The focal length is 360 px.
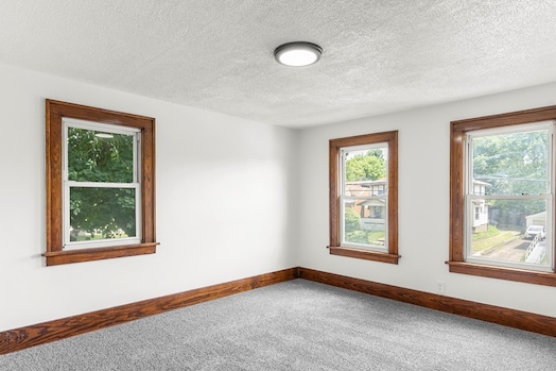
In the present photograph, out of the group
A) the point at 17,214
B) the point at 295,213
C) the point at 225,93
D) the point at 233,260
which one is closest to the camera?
the point at 17,214

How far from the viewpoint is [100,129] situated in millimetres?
3593

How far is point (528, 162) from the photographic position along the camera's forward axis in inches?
147

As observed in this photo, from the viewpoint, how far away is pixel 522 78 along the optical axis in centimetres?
340

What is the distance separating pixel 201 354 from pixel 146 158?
2130mm

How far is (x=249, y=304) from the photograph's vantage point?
4.27 m

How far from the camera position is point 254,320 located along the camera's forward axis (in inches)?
146

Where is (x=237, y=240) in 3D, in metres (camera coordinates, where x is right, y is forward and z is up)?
(-0.57, 4.86, -0.76)

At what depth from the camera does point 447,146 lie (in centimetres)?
422

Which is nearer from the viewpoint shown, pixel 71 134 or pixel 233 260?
pixel 71 134

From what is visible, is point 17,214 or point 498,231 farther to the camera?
point 498,231

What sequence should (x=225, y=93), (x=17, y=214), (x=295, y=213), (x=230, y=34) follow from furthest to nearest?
(x=295, y=213)
(x=225, y=93)
(x=17, y=214)
(x=230, y=34)

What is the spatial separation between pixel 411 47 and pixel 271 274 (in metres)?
3.64

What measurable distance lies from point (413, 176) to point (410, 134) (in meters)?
0.53

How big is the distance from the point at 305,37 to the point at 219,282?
3.22m

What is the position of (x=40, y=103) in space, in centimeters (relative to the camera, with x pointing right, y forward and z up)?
(-213, 315, 73)

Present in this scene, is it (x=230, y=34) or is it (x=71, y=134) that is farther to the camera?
(x=71, y=134)

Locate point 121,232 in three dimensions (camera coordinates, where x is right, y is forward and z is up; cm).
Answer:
(-169, 376, -51)

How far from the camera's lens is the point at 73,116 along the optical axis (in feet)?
11.0

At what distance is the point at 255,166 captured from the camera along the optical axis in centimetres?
516

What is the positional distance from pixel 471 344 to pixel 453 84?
2.39 m

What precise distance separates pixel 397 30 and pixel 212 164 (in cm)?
279

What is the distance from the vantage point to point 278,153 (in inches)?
217
